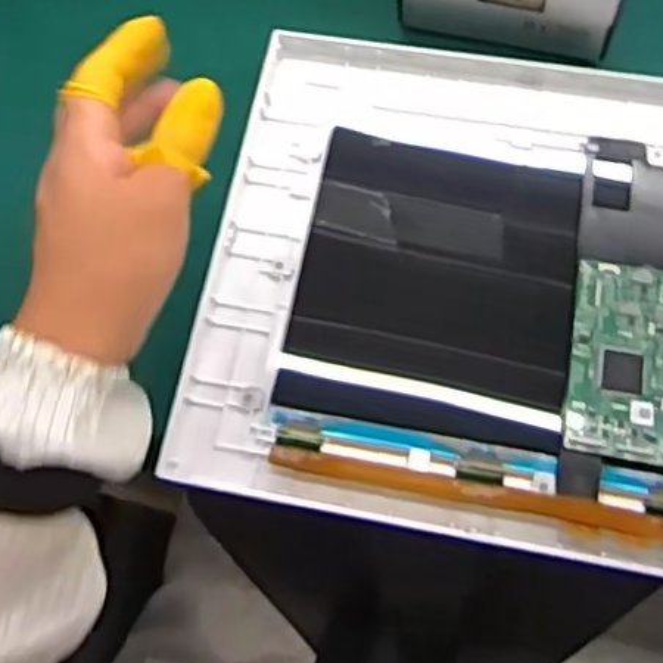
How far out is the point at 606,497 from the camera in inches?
17.13

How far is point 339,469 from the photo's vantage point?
0.443 m

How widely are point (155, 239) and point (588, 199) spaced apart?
238mm

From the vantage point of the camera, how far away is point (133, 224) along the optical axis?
0.348 meters

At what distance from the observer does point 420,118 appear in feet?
1.616

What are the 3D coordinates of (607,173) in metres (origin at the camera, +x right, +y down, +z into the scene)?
(0.152, -0.087, 0.463)

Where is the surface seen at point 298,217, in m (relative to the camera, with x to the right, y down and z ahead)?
(-0.018, -0.065, 0.479)

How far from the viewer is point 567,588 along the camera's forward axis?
620mm

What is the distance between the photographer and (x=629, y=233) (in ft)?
1.503

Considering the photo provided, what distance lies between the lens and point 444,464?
0.441 meters

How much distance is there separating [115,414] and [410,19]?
0.289 meters

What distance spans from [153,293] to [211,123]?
0.250 feet

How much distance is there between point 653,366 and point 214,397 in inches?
8.64

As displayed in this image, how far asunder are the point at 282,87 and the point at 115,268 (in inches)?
7.61

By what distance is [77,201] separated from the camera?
34.2 centimetres

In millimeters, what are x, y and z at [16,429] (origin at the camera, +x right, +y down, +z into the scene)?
(-112, 32, 332)

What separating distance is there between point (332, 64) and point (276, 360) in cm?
17.3

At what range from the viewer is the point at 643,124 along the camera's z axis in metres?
0.468
